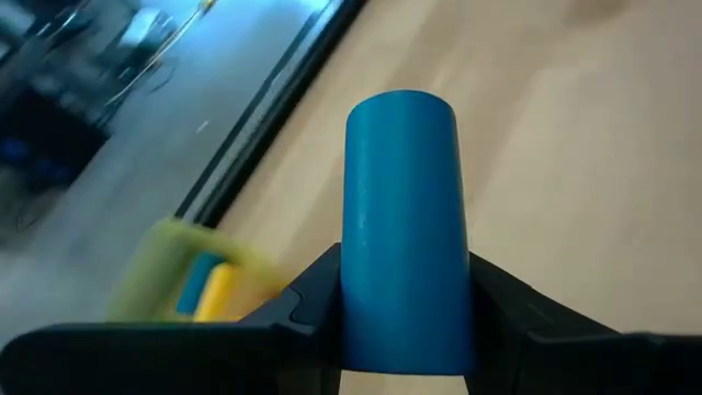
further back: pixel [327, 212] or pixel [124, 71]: pixel [124, 71]
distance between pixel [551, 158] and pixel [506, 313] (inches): 9.9
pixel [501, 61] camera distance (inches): 13.3
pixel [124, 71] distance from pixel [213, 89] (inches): 45.6
